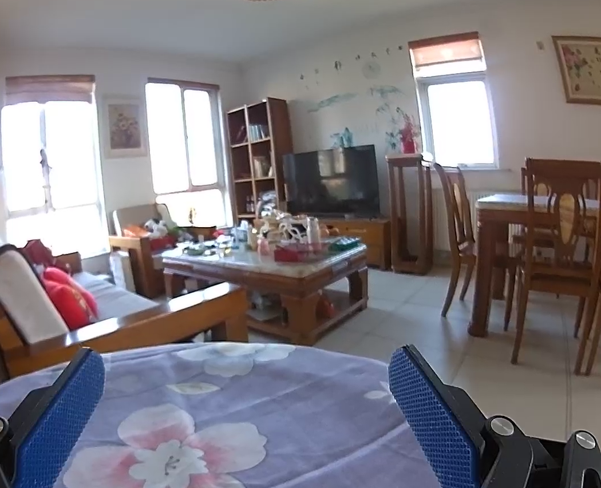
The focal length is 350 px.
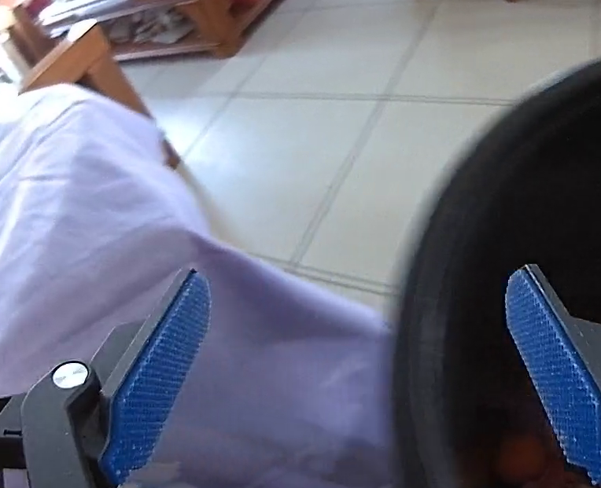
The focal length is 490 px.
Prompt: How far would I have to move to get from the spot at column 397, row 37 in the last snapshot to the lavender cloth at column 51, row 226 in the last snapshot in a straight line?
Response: About 157 cm apart.

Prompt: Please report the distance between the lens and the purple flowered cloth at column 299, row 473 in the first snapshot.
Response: 22 cm or so.

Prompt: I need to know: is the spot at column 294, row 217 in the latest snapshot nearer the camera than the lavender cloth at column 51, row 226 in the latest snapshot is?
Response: no

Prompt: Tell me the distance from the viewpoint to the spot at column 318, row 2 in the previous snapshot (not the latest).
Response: About 293 cm from the camera.

